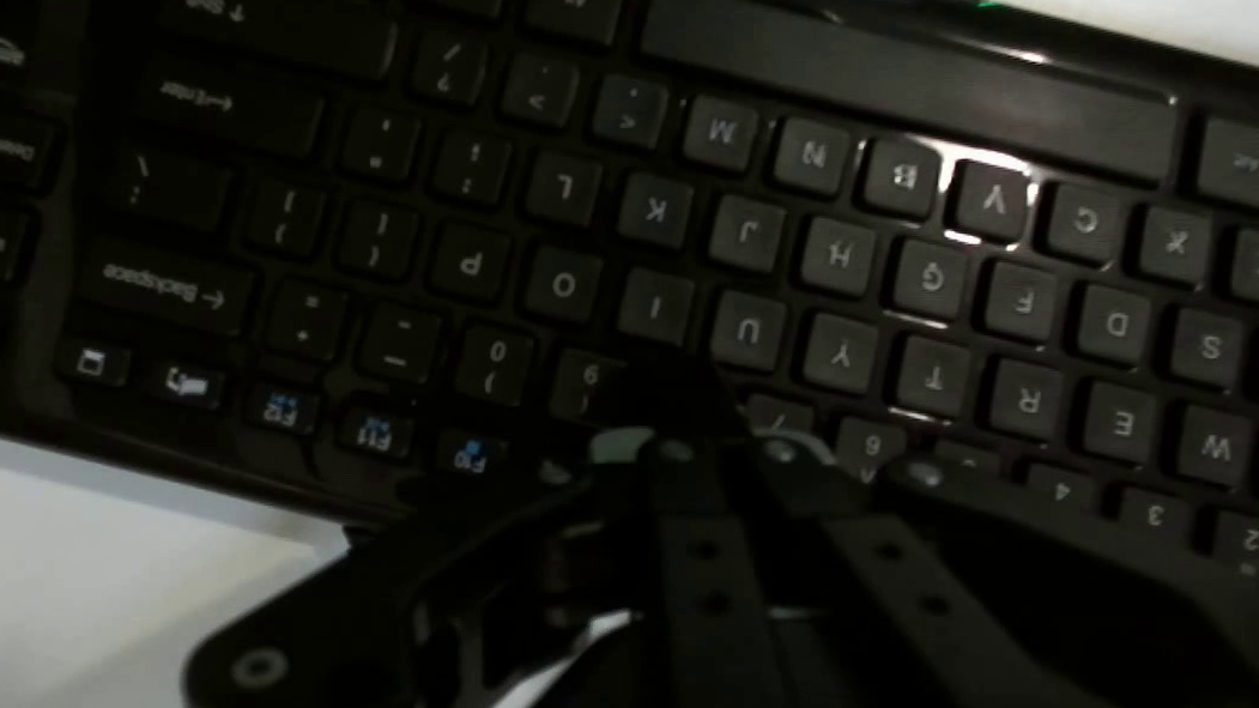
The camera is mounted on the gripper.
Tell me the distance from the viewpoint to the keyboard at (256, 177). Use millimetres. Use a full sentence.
The keyboard at (256, 177) is at a depth of 177 millimetres.
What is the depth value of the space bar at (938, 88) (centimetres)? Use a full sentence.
The space bar at (938, 88) has a depth from the camera of 18 centimetres.
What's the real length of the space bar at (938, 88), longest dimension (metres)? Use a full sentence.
The span of the space bar at (938, 88) along its longest direction is 0.11 metres.
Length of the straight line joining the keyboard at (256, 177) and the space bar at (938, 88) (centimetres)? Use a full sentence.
Measured point to point, the keyboard at (256, 177) and the space bar at (938, 88) are 14 centimetres apart.
